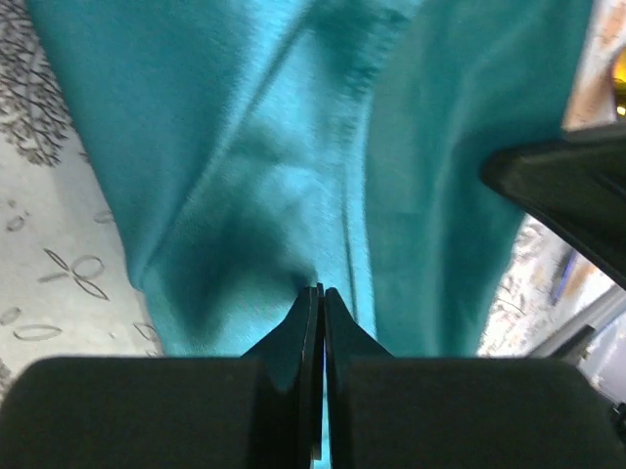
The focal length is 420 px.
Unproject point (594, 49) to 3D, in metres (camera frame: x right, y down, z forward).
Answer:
(0.146, -0.096, 0.212)

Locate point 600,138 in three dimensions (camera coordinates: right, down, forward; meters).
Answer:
(0.094, -0.032, 0.134)

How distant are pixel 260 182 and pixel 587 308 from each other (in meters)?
0.469

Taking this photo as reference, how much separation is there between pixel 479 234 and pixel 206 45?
0.129 m

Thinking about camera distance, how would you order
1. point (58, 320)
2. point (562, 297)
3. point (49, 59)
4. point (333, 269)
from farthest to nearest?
point (562, 297), point (333, 269), point (58, 320), point (49, 59)

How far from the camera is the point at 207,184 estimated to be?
0.113 meters

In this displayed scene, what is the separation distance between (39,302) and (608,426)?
0.118 m

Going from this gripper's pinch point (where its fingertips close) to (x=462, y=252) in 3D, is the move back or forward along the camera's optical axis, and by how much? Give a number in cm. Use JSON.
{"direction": "forward", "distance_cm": 3.2}

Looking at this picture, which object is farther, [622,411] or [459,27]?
[622,411]

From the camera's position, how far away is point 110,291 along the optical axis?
4.55 inches

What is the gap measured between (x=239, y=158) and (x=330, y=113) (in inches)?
1.27

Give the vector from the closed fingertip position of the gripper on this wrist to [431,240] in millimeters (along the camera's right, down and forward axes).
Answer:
(48, -18, 29)

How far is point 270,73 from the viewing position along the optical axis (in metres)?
0.109

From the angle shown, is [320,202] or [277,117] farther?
[320,202]

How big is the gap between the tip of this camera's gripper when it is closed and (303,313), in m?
0.037

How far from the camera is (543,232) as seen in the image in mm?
279

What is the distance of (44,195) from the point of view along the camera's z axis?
0.096 m

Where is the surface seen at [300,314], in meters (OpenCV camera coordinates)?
(-0.003, 0.021, 0.112)

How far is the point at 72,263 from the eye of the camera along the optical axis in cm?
10.6

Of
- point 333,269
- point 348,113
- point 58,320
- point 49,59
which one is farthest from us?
point 333,269

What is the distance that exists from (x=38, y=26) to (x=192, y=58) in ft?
0.095

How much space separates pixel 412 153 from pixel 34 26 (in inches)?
4.57

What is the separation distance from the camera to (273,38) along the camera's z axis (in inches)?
4.10

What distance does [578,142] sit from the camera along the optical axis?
0.138 meters

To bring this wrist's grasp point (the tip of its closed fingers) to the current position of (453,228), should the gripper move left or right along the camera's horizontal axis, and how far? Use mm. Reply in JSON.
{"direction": "right", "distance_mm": 56}

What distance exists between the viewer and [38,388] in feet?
0.109

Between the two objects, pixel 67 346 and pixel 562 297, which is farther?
pixel 562 297
